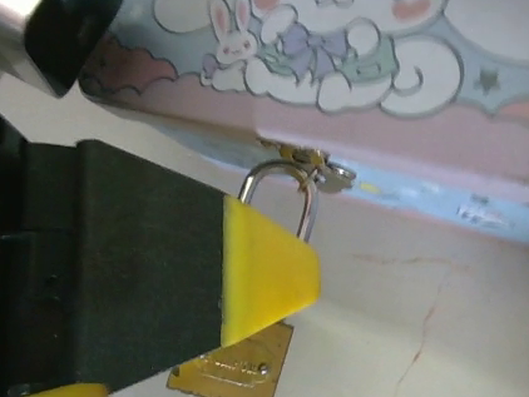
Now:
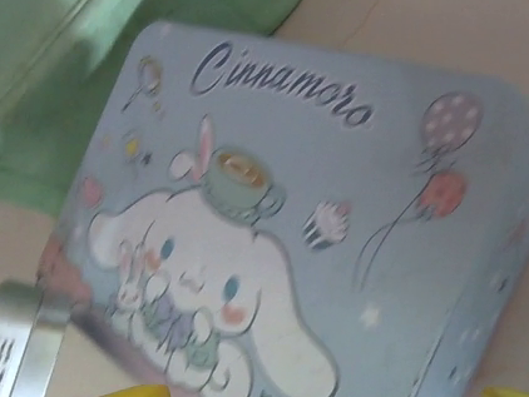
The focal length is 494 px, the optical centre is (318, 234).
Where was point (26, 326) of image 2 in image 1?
moved
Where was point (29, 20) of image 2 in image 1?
out of view
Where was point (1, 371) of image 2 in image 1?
moved
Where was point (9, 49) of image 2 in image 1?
out of view
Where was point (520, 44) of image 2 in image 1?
out of view
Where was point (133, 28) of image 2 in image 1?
out of view
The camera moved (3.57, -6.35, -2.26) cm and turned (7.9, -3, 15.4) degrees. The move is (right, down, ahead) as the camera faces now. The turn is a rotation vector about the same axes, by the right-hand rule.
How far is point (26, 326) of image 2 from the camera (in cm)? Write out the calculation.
Same point in image 1: it moved, so can't triangulate
Estimated depth ≈ 15.1 cm
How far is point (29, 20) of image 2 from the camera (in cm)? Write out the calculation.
Same point in image 1: out of view, so can't triangulate
Estimated depth ≈ 24.4 cm
